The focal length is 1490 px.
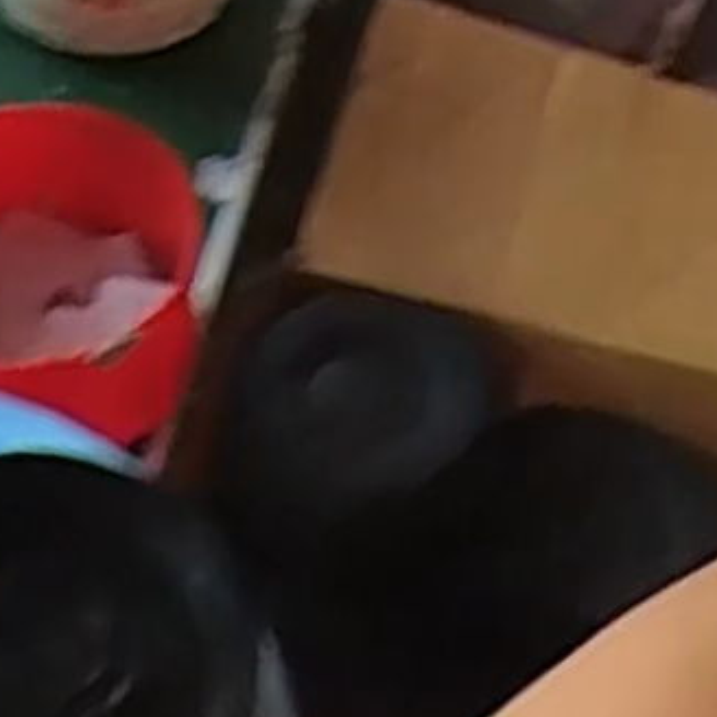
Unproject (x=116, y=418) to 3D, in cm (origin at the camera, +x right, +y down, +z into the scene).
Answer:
(-12.6, 3.1, 76.9)

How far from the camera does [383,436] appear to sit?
88.4 cm

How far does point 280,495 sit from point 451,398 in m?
0.14

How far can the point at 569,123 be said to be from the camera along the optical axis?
100.2cm

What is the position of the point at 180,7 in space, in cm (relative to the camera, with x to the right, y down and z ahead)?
(-11.6, -22.9, 96.1)

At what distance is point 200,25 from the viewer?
993 mm

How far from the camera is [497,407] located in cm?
95.5

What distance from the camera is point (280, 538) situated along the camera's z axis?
2.722 feet

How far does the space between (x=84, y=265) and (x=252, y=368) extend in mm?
120

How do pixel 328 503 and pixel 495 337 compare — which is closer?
pixel 328 503

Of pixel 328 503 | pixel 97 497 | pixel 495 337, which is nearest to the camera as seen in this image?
pixel 97 497

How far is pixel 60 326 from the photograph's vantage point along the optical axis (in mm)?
833

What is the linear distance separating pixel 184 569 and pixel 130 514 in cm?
3.1

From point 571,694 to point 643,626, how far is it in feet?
0.09

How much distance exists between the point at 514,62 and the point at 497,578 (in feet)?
1.16

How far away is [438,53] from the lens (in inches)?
39.19

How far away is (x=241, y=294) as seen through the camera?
889mm

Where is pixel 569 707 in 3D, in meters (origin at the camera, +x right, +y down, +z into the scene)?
(0.058, 0.096, 0.418)

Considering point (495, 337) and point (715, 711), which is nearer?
point (715, 711)

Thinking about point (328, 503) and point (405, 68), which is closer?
point (328, 503)

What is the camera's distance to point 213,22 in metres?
0.99

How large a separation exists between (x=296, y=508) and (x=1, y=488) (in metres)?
0.27

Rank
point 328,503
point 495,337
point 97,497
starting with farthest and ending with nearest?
1. point 495,337
2. point 328,503
3. point 97,497
